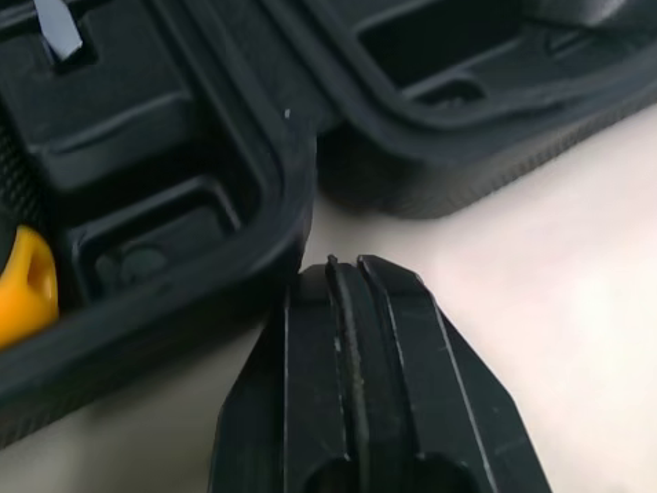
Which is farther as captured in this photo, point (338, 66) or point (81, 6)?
point (81, 6)

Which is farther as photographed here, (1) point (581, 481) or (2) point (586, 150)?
(2) point (586, 150)

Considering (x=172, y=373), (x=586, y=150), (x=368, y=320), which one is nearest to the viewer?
(x=368, y=320)

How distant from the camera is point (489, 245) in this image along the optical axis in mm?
105

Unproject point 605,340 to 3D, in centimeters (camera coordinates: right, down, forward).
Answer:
(5.0, 1.7, 9.8)

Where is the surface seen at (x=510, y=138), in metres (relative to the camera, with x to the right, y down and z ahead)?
(0.028, -0.017, 0.083)

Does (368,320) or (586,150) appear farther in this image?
(586,150)

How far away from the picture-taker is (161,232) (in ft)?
0.315

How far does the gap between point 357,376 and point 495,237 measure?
0.055 meters

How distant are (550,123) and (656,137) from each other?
46mm

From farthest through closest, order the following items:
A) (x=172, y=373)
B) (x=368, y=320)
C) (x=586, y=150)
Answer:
1. (x=586, y=150)
2. (x=172, y=373)
3. (x=368, y=320)

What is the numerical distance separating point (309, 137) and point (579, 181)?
0.062 meters

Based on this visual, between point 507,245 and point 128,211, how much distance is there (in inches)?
2.82

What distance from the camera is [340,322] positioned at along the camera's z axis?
7.0 cm

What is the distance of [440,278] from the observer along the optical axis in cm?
10.3

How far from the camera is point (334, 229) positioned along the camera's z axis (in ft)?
0.347

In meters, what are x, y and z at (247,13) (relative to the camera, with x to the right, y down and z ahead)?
(-0.015, -0.043, 0.096)

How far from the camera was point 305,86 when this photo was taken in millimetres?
88

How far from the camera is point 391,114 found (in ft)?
0.269

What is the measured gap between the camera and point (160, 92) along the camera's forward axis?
96mm

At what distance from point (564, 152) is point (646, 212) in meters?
0.020

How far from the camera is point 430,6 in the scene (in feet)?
0.324

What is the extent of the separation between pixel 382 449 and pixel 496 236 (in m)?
0.061
